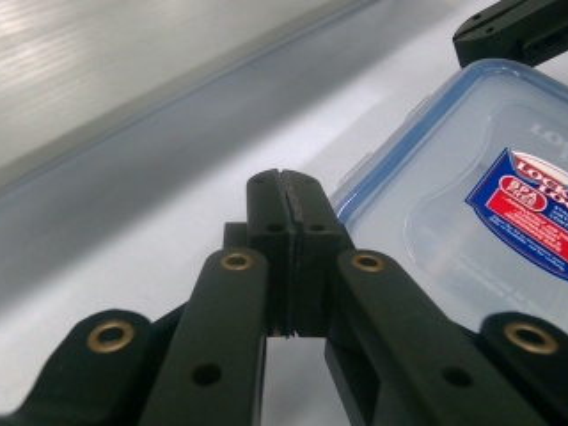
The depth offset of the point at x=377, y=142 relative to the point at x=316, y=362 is 6.3cm.
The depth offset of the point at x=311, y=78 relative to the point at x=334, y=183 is 3.7cm.
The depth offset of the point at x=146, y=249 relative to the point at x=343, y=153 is -4.4cm.
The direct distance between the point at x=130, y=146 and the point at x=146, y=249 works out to 5.2cm.
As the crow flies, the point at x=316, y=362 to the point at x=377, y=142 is 11.1cm.
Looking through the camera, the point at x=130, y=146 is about 16.6cm away.
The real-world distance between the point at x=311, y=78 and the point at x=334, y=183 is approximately 7.1cm.
